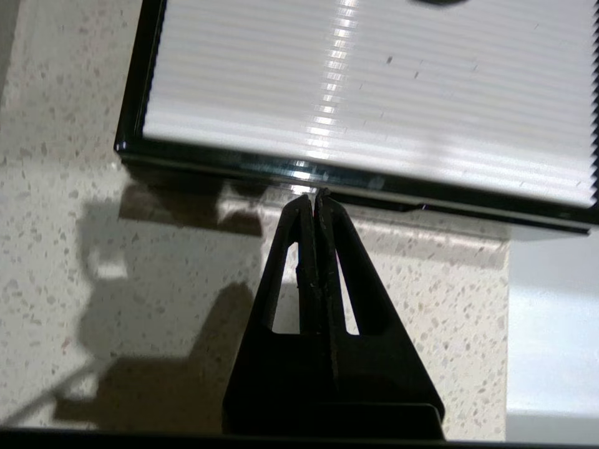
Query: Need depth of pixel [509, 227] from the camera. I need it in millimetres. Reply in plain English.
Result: Along the camera's viewing axis, pixel [509, 227] is 204 millimetres out.
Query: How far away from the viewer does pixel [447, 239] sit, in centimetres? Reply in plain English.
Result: Measured from the camera, pixel [447, 239] is 24.0 centimetres away.
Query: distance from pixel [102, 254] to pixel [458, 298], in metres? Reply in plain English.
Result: From pixel [102, 254] to pixel [458, 298] it is 0.199 metres.
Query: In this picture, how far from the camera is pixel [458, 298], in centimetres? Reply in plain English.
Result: Measured from the camera, pixel [458, 298] is 23.7 centimetres away.
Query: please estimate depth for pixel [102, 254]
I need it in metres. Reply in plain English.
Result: Seen from the camera, pixel [102, 254] lies at a depth of 0.205 metres.
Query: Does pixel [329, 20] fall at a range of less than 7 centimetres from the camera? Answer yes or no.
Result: no
